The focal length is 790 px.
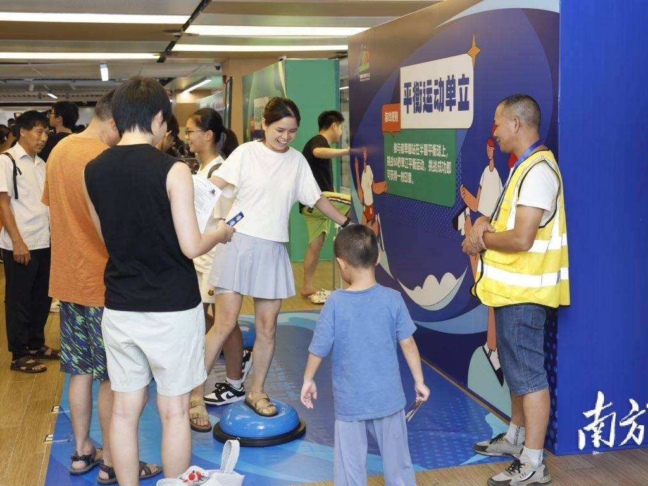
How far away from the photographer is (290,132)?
3641 millimetres

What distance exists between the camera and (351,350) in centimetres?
266

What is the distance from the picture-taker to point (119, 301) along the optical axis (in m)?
2.57

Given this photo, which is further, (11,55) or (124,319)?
(11,55)

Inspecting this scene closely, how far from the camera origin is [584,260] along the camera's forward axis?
3.30 metres

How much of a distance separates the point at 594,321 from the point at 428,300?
1.45m

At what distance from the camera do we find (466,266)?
4.15m

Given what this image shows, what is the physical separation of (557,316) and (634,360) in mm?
424

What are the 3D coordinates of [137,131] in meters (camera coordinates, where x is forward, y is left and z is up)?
(2.52, 0.59, 0.35)

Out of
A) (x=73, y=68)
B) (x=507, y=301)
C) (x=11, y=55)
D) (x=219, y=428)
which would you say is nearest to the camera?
(x=507, y=301)

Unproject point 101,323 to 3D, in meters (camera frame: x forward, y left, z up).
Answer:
(2.85, 0.80, -0.29)

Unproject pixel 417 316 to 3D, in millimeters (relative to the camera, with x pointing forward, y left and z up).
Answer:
(4917, -587, -461)

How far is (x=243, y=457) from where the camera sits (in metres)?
3.47

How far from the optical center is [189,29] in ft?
26.3

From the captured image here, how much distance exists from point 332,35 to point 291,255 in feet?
7.95

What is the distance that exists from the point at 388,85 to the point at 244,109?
5.99 meters

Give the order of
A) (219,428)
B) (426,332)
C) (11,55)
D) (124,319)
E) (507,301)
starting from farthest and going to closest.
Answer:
1. (11,55)
2. (426,332)
3. (219,428)
4. (507,301)
5. (124,319)

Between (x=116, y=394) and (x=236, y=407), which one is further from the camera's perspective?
(x=236, y=407)

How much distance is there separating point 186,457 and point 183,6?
470 centimetres

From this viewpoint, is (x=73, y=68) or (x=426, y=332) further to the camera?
(x=73, y=68)

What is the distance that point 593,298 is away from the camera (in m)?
3.33

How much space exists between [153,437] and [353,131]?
3.04 metres

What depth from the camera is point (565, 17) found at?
3169 mm
